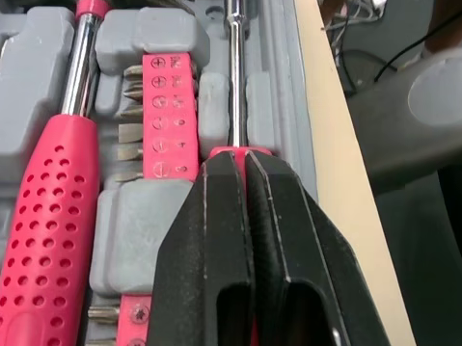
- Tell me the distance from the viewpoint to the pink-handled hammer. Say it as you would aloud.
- Ten centimetres
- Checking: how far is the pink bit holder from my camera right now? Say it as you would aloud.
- Twelve centimetres
